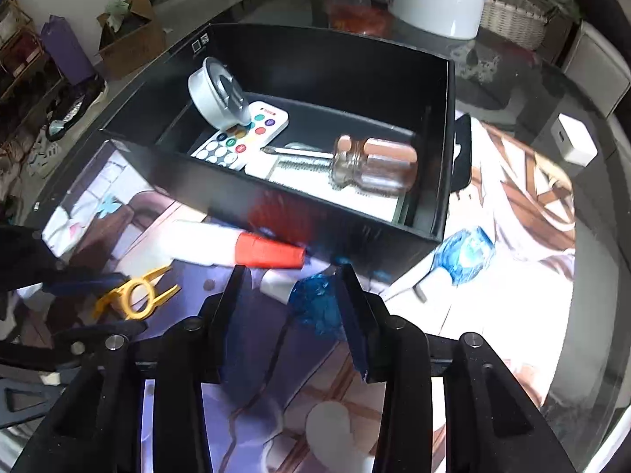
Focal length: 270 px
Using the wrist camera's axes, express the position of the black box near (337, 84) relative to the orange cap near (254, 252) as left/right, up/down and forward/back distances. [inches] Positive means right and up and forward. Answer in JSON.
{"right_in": 2.0, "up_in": 4.3, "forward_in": 1.3}

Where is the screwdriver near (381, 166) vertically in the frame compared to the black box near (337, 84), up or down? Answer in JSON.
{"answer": "down"}

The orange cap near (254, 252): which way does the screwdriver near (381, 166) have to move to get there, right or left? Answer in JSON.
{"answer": "left"}

